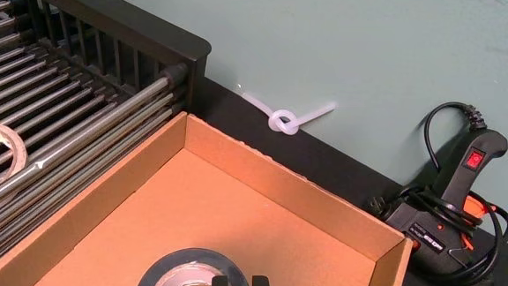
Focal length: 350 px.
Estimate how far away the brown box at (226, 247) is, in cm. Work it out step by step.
True size ≈ 25.1 cm
Endpoints: (6, 254), (409, 242)
Size in pixels = √((409 - 6)² + (254 - 242)²) = 403 px
Depth = focal length · true size / size in pixels = 350 · 25.1 / 403 = 21.8 cm
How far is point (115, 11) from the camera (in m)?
0.275
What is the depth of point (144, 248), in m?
0.251
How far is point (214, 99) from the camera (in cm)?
36.3
